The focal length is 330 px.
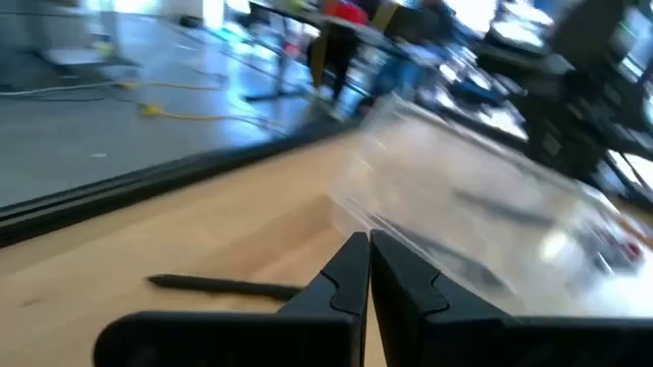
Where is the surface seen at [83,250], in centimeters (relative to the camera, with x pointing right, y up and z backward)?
(-20.3, -5.2, -26.9)

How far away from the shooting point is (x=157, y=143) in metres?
1.939

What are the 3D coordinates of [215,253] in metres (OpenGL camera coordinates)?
(-0.102, -0.060, -0.296)

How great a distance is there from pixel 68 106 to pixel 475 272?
2554 millimetres

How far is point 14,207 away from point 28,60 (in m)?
3.101

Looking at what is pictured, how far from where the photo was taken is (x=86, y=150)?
1729 millimetres

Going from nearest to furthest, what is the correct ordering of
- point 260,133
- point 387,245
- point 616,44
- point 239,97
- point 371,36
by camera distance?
1. point 387,245
2. point 616,44
3. point 371,36
4. point 260,133
5. point 239,97

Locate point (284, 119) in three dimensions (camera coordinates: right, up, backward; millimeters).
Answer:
(-356, 526, -2586)

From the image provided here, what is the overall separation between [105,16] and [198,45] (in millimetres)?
1243

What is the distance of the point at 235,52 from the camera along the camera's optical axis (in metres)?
3.815

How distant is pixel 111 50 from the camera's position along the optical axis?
2637 mm

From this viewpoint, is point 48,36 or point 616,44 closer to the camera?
point 616,44

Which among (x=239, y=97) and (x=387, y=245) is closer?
(x=387, y=245)

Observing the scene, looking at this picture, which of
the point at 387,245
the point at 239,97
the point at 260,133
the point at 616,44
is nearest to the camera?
the point at 387,245

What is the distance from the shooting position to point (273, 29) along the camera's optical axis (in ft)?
11.423

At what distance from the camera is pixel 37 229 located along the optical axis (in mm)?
269

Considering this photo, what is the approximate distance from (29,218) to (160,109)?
2303 mm

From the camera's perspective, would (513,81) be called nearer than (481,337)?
No

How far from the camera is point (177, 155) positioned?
6.129 feet

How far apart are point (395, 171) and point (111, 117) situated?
2180 mm

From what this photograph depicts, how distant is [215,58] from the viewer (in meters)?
3.488

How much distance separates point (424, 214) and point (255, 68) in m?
3.440

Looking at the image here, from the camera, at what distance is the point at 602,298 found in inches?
14.11
